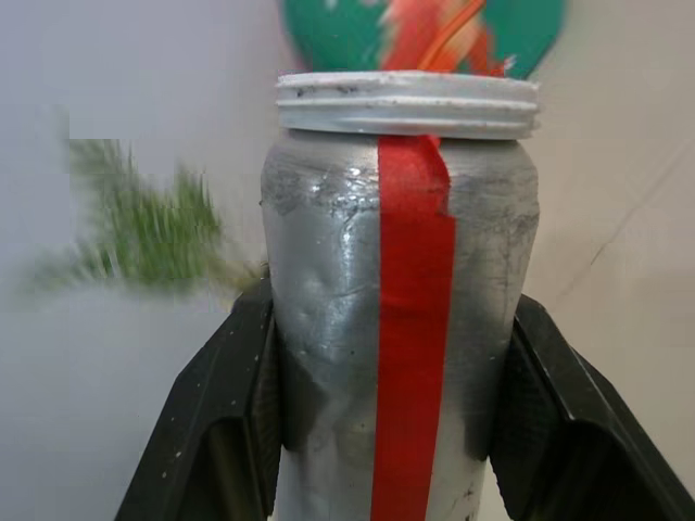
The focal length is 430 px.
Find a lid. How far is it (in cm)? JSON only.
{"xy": [399, 102], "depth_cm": 5.7}
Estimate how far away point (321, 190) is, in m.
0.060
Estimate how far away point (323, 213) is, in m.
0.060
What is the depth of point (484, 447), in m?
0.077
